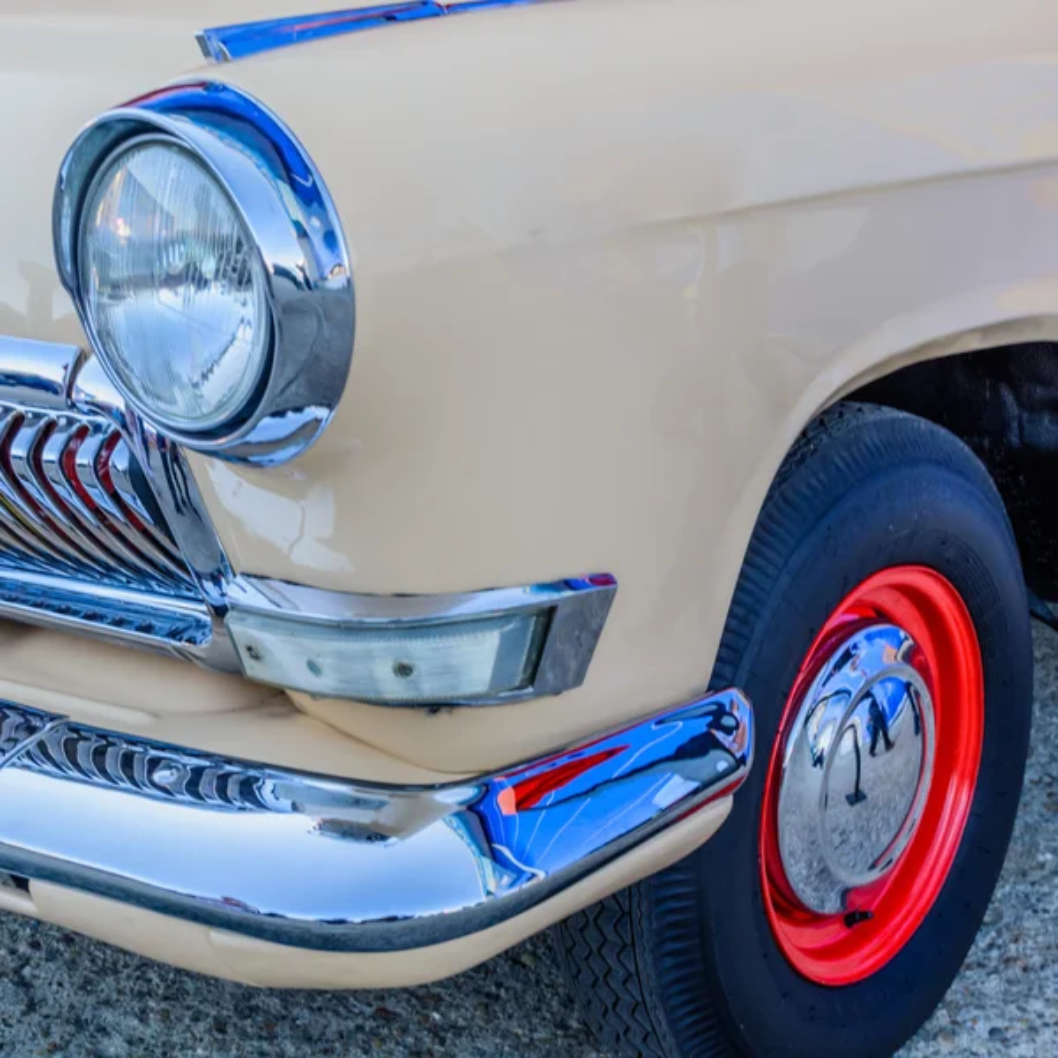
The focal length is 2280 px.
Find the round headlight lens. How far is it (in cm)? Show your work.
Location: (175, 288)
Opposite edges: (136, 143), (210, 429)
Size in the image = sqrt((210 - 136)^2 + (429 - 143)^2) = 295 px
Real size ≈ 18.5 cm
Distance from the camera = focal length * real size / size in the image = 2280 * 18.5 / 295 = 143.0 cm
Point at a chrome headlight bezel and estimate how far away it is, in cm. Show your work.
Location: (279, 247)
Opposite edges: (163, 92), (318, 434)
Size in the image = sqrt((318 - 163)^2 + (434 - 92)^2) = 375 px
Real size ≈ 23.0 cm
Distance from the camera = focal length * real size / size in the image = 2280 * 23.0 / 375 = 139.8 cm
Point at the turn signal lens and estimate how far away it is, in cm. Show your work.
Location: (390, 656)
Opposite edges: (238, 649), (538, 656)
Size in the image = sqrt((538 - 238)^2 + (656 - 649)^2) = 300 px
Real size ≈ 19.9 cm
Distance from the camera = focal length * real size / size in the image = 2280 * 19.9 / 300 = 151.2 cm
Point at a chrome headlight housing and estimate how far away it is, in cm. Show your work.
Location: (207, 272)
Opposite edges: (143, 99), (284, 459)
Size in the image = sqrt((284 - 143)^2 + (459 - 99)^2) = 387 px
Real size ≈ 24.0 cm
Distance from the camera = focal length * real size / size in the image = 2280 * 24.0 / 387 = 141.4 cm
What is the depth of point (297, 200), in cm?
138.7
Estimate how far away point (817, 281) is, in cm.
158.8
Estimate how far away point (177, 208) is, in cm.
141.1
